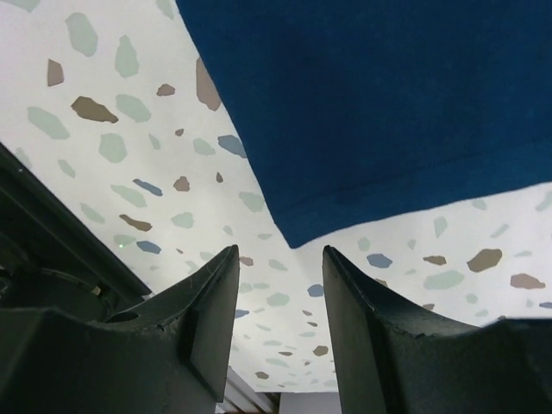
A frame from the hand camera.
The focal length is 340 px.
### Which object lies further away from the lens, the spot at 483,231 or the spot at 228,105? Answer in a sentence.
I think the spot at 483,231.

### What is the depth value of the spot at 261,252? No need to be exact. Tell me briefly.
About 21 centimeters from the camera.

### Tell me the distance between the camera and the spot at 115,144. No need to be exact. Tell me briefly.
Maybe 17 centimeters.

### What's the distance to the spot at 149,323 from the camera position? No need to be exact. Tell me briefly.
Roughly 6 centimeters from the viewpoint.

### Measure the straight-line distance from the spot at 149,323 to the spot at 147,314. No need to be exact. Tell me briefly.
~1 centimeter

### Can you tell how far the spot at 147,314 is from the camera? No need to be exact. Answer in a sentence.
The depth is 7 centimeters.

